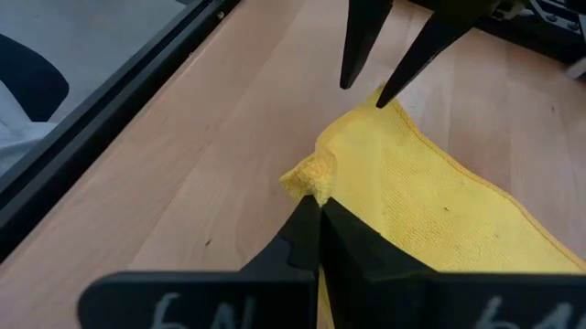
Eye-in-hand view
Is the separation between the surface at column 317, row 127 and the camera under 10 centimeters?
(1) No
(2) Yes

1

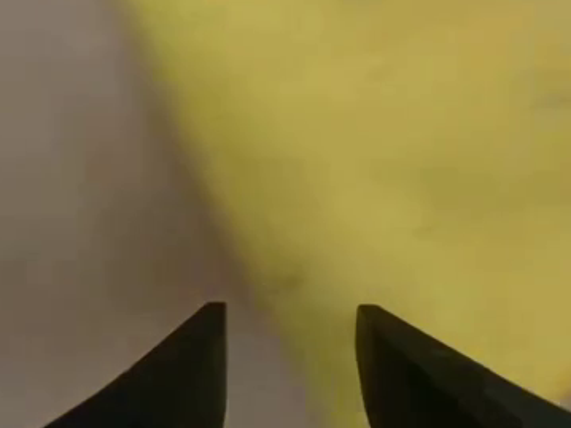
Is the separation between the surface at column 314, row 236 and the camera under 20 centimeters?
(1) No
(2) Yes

2

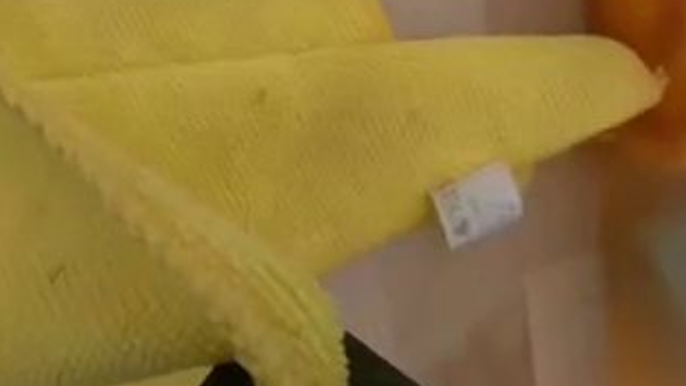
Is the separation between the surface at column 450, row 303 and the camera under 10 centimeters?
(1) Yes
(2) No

2

